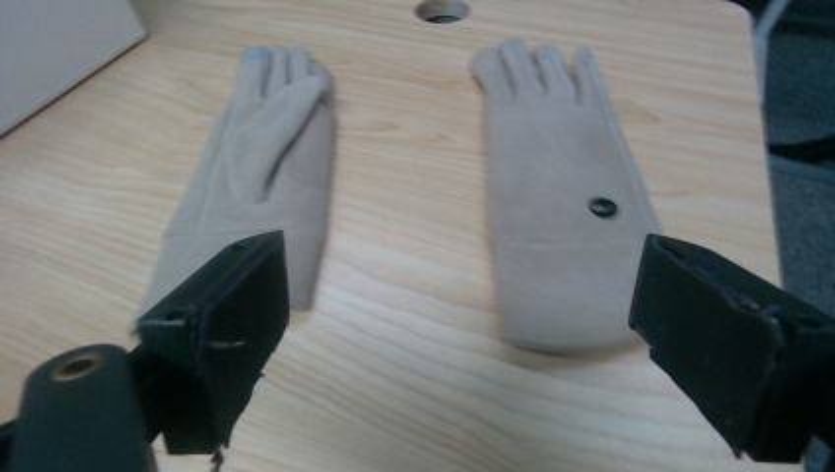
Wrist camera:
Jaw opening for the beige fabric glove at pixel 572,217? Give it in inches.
3.4 in wide.
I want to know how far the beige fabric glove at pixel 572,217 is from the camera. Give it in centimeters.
I'd say 22.1 cm.
